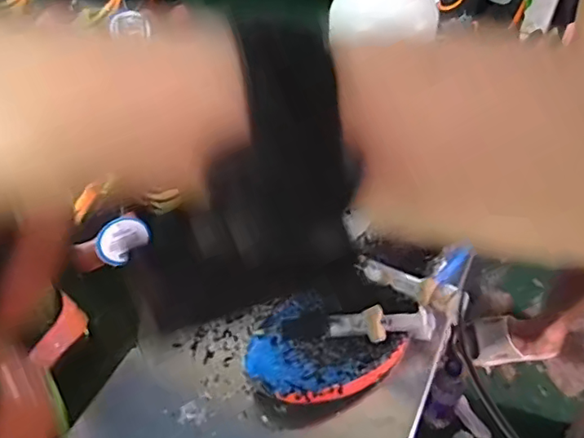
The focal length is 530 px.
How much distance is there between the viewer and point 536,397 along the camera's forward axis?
101.3 cm

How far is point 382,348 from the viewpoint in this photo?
442 millimetres

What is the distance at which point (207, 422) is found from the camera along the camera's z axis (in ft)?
1.428

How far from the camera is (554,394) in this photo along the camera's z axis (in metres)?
1.000

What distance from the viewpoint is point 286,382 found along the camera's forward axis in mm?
426

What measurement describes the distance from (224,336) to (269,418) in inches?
3.30

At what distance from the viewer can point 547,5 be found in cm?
83.1

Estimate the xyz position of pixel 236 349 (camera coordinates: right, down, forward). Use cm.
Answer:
(-4.5, 10.7, 47.3)

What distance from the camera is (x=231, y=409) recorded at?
44.0 cm

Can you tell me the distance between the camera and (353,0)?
420 millimetres

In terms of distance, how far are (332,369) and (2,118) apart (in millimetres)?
368

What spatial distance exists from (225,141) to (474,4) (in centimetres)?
62.9

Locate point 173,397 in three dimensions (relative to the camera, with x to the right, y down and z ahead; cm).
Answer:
(-9.2, 13.8, 44.8)

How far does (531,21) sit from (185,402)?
28.40 inches

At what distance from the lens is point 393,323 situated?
43.9 centimetres

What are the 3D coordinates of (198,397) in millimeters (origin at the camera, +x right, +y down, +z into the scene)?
(-72, 137, 447)
